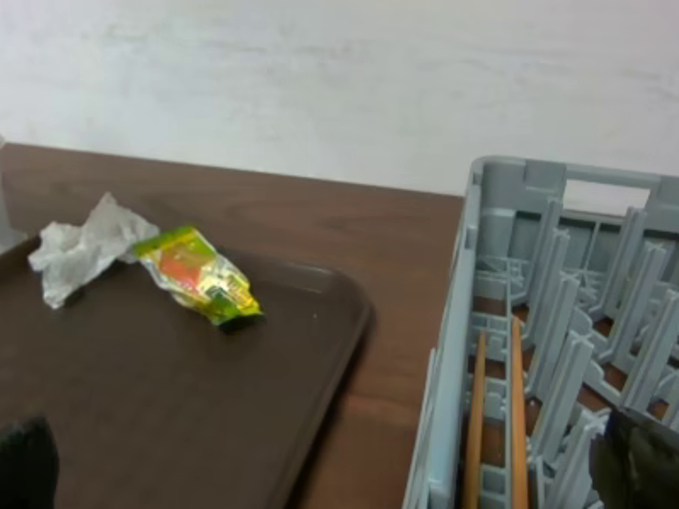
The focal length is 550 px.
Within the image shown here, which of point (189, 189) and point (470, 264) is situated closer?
point (470, 264)

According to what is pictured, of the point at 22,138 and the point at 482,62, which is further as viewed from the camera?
the point at 22,138

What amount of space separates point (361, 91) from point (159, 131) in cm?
24.8

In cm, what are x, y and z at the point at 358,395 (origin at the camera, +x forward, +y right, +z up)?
(33.7, 1.1, -8.6)

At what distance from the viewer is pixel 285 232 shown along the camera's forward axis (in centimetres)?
51.6

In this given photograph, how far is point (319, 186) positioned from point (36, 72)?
0.369m

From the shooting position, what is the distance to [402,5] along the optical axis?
526 mm

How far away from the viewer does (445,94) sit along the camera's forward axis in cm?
55.6

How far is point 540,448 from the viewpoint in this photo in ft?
0.958

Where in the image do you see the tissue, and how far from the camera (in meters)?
(84,245), 0.427 meters

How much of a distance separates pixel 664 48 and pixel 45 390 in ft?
1.849

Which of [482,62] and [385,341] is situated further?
[482,62]

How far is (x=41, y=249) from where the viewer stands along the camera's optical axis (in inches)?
16.78

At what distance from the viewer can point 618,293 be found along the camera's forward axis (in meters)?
0.414

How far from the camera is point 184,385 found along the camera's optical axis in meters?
0.333

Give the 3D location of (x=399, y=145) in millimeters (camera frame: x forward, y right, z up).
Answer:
(591, 62, 116)

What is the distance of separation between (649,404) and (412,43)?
37.9 cm

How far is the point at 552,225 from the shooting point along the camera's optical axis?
1.377 ft
